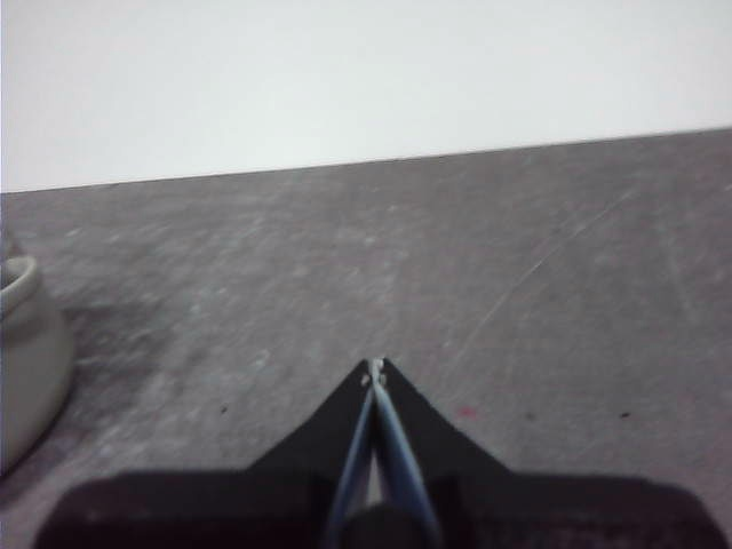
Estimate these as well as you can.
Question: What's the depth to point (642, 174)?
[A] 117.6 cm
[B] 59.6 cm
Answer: B

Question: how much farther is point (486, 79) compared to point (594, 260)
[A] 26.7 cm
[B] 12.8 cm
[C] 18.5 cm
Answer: A

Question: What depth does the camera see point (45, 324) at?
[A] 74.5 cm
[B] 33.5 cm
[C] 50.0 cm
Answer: B

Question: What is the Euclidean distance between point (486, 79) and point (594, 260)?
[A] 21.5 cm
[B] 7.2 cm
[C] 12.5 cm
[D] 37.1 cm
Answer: D

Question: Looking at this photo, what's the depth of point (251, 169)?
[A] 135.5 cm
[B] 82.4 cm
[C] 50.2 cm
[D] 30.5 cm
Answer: B

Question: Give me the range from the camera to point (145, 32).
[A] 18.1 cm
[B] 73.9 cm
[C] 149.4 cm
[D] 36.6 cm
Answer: B

